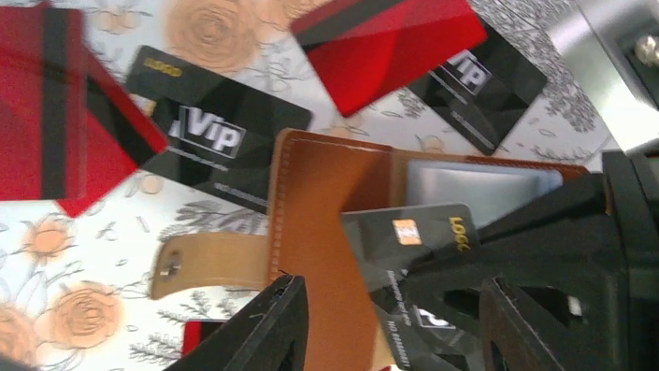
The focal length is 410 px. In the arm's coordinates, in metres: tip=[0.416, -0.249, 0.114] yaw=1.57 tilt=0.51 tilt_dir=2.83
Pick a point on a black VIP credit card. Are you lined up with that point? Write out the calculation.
Black VIP credit card: pixel (222, 120)
Going straight down, the gripper lands at: (367, 244)
Error right in the picture ≈ -0.065 m
Error up in the picture ≈ 0.055 m
Picture right, in the arm's axes = (cos(yaw), sin(yaw)) = (cos(1.57), sin(1.57)) = (0.001, 1.000)
Picture up, in the arm's axes = (-sin(yaw), cos(yaw)) = (-1.000, 0.001)
Move = error right × picture right + error up × picture up = -0.065 × (0.001, 1.000) + 0.055 × (-1.000, 0.001) = (-0.055, -0.065) m
Goal = tip + move = (0.416, -0.249) + (-0.055, -0.065) = (0.361, -0.314) m
Distance to move = √((-0.055)² + (-0.065)²) = 0.085 m
Lined up (within 0.02 m)? 0.085 ≥ 0.02, so no
